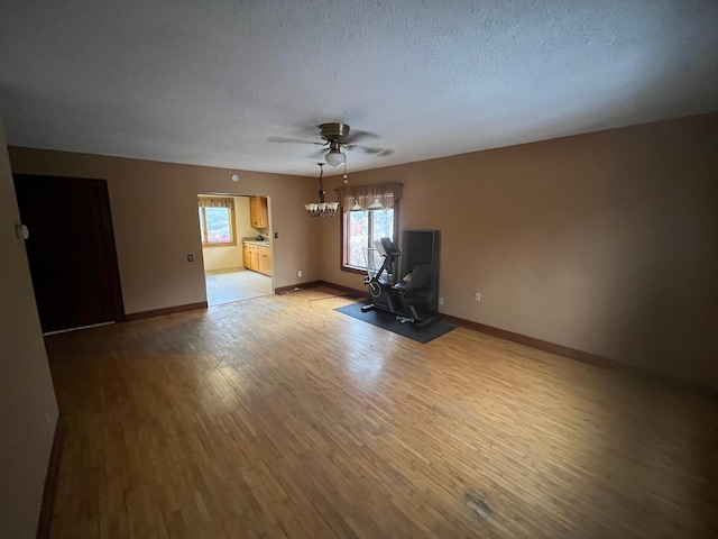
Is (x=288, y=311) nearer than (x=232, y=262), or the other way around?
(x=288, y=311)

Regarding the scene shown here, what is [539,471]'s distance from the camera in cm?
174

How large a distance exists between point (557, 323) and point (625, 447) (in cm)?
148

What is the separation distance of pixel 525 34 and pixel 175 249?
4888 millimetres

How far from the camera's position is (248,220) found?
8477 millimetres

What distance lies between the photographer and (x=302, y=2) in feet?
3.65

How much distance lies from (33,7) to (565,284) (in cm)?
425

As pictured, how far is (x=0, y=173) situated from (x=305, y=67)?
1900 mm

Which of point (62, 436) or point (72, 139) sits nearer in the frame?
point (62, 436)

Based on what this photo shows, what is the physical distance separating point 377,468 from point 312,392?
3.11 ft

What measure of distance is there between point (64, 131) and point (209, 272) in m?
5.44

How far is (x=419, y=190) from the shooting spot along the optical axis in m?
4.32

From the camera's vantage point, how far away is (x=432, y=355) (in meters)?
3.20

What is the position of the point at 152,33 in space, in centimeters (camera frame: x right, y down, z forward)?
(-94, -108, 129)

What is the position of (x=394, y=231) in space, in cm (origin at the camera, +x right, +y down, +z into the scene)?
(59, -63, 471)

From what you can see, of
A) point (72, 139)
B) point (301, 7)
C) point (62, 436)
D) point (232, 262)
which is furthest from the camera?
point (232, 262)

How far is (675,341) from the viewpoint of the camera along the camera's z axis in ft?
8.45

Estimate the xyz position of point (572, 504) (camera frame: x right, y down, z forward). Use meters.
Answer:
(1.16, 1.27, 1.53)

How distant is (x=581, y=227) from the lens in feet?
9.73

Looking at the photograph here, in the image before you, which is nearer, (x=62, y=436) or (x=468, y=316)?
(x=62, y=436)

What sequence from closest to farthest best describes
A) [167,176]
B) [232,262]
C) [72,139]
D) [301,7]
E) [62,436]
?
[301,7]
[62,436]
[72,139]
[167,176]
[232,262]

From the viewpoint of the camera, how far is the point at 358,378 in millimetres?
2734

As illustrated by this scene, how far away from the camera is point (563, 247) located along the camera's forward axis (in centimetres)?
310
